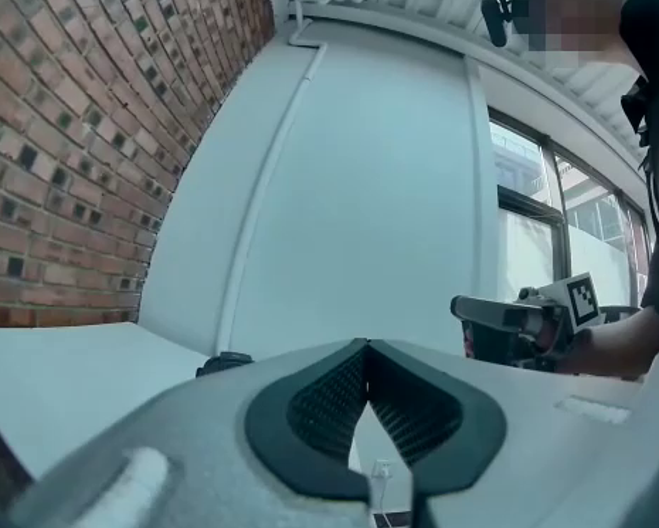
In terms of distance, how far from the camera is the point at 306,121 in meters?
0.83

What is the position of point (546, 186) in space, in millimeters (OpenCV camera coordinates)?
(1714, -576, 1117)

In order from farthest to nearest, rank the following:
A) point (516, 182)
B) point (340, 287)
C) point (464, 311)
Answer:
1. point (516, 182)
2. point (340, 287)
3. point (464, 311)

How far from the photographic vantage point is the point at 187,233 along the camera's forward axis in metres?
0.78

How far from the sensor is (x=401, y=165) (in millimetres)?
795

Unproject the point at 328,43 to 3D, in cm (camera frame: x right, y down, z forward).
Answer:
(-6.3, -130.5, 90.2)

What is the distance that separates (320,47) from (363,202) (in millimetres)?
1015

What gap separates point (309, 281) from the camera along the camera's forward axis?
0.75 m

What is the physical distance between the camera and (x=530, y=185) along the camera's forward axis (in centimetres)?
111.7

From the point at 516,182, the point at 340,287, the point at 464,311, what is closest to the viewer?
the point at 464,311

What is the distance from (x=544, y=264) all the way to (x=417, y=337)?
1253 millimetres

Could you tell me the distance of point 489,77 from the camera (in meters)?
0.91

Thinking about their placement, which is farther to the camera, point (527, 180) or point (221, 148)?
point (527, 180)

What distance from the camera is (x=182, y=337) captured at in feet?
2.39

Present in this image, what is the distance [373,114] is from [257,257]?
80.3 centimetres

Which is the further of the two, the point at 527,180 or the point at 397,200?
the point at 527,180

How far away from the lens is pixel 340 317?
0.73 meters

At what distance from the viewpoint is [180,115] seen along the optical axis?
65.7 centimetres

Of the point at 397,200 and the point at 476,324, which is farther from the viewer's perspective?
the point at 397,200

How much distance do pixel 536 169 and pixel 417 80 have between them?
1.25 meters

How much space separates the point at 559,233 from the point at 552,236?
59 mm

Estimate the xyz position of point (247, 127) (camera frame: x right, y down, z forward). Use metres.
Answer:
(-0.386, -0.593, 0.828)

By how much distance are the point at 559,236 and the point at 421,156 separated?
4.365 ft
